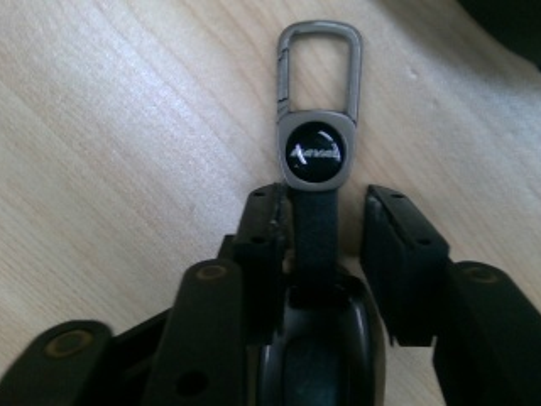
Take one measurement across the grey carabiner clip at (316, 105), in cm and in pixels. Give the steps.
Actual size ≈ 2.1 cm
Edges: (278, 105), (357, 105)
Size in pixels = 357 − 278 = 79 px
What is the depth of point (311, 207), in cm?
8.6
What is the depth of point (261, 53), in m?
0.097
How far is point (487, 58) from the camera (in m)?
0.094
